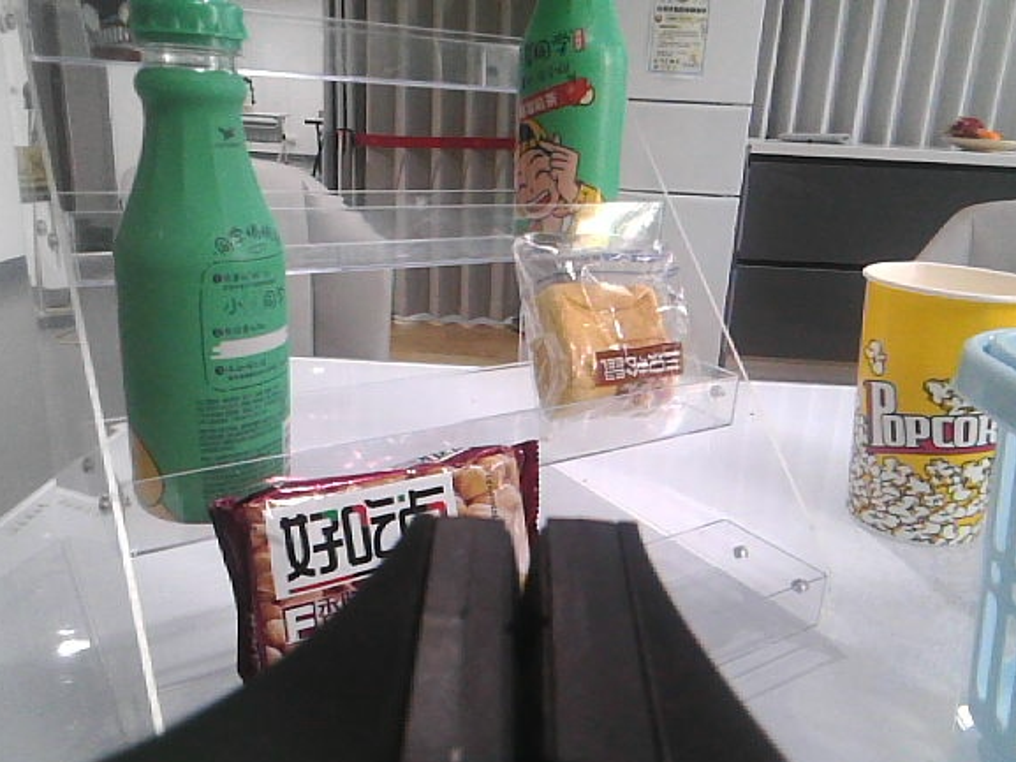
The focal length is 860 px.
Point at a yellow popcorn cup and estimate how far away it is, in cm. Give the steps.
Location: (930, 395)
Opposite edges: (940, 543), (965, 267)
Span in the image = √((965 − 940)² + (543 − 267)²) = 277 px
Real span ≈ 19.4 cm
Depth = focal length × real span ÷ span in the image = 860 × 19.4 ÷ 277 = 60.2 cm
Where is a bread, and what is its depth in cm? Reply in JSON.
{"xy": [604, 335], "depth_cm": 47.4}
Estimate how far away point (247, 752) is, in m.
0.066
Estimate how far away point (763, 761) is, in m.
0.071
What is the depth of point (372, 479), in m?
0.350
